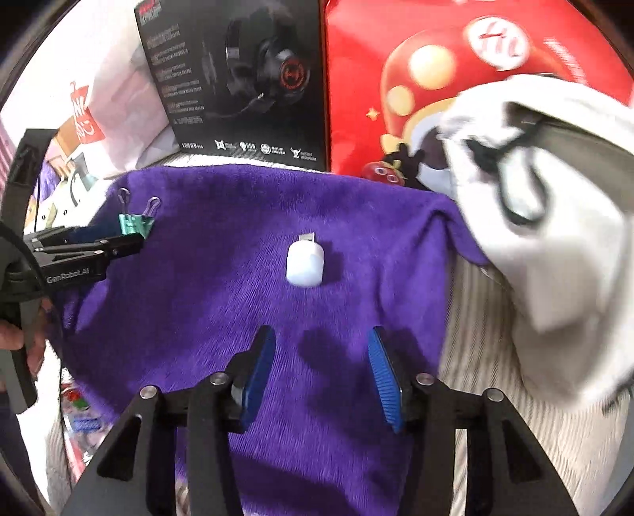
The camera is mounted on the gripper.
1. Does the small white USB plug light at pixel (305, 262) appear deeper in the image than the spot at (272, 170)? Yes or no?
no
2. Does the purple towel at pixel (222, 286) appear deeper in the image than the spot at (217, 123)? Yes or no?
no
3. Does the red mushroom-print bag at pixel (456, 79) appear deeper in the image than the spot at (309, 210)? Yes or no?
no
